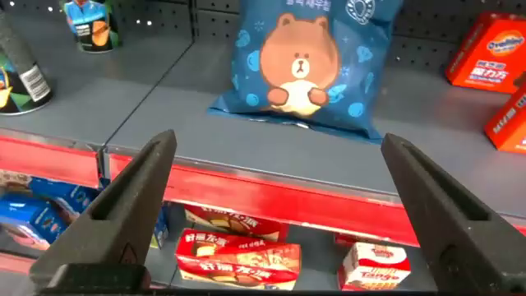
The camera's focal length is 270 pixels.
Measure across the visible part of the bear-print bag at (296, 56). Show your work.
Actual size ≈ 16.8 cm
Edge pixels: (234, 47), (381, 70)
Size in the image = √((381 - 234)² + (70 - 47)²) = 149 px
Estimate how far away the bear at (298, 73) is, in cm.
27.3
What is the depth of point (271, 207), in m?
0.275
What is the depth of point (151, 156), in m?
0.099
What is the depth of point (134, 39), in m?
0.465
